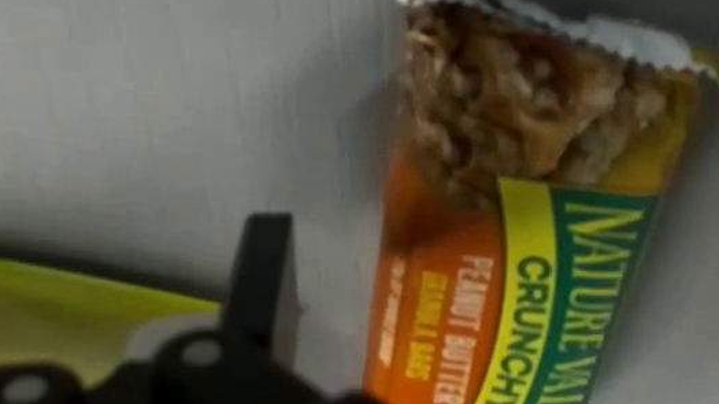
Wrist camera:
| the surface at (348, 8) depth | 15.9 cm |
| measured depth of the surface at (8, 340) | 17.2 cm |
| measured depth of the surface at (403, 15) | 16.0 cm |
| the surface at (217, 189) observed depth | 18.2 cm |
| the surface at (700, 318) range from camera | 20.3 cm |
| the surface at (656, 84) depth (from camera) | 14.2 cm |
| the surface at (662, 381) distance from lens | 21.5 cm |
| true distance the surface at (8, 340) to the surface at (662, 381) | 13.2 cm |
